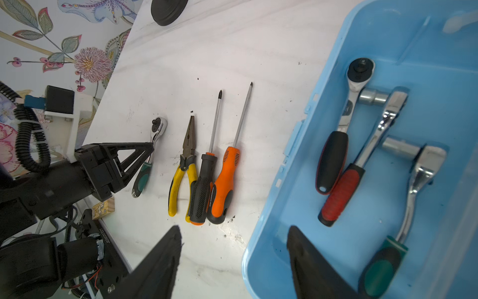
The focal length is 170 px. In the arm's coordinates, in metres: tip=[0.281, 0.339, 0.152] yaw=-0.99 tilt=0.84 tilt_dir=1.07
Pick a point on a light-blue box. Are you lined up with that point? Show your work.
Light-blue box: pixel (292, 197)
Going straight down, the gripper lands at: (264, 217)
Gap right in the picture ≈ 0.016 m
Gap up in the picture ≈ 0.013 m
Picture right, in the arm's axes = (cos(yaw), sin(yaw)) = (cos(-0.99), sin(-0.99)) = (0.549, -0.836)
Picture up, in the arm's axes = (-sin(yaw), cos(yaw)) = (0.836, 0.549)
Move = gap right × picture right + gap up × picture up = 0.016 × (0.549, -0.836) + 0.013 × (0.836, 0.549) = (0.020, -0.006) m
Target = tip + move = (0.281, 0.339) + (0.020, -0.006) = (0.301, 0.333) m
Length of the move = √(0.020² + (-0.006)²) = 0.021 m
Lined up (within 0.02 m)? 0.021 ≥ 0.02, so no
